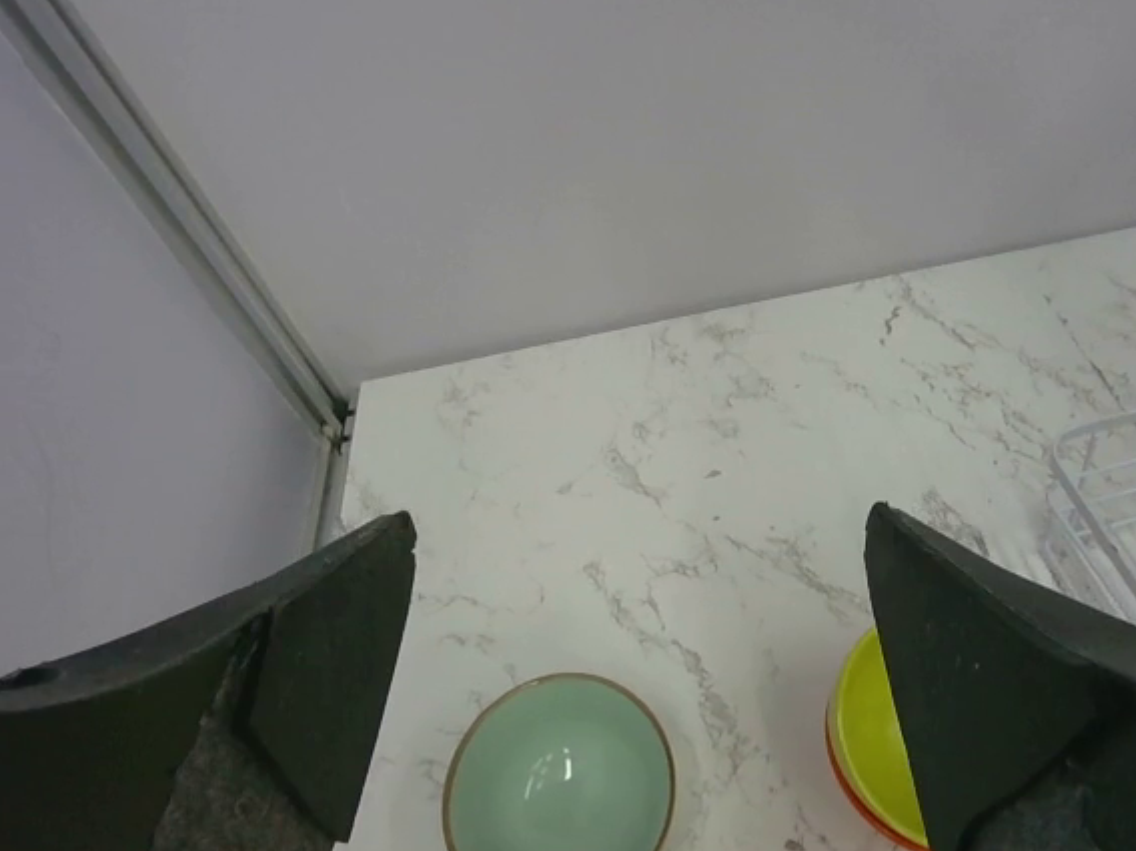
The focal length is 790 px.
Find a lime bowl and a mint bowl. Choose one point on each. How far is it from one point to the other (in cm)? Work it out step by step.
Lime bowl: at (878, 739), depth ≈ 41.4 cm
Mint bowl: at (559, 791), depth ≈ 43.4 cm
Offset across the image ≈ 17.5 cm
Depth offset = 43.4 − 41.4 = 2.0 cm
Distance = √(offset across the image² + depth offset²) = √(17.5² + 2.0²) = 17.6 cm
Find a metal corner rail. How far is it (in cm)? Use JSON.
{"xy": [175, 209], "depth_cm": 53.2}
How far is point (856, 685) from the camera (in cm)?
41.5
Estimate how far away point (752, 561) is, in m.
0.527
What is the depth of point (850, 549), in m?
0.521
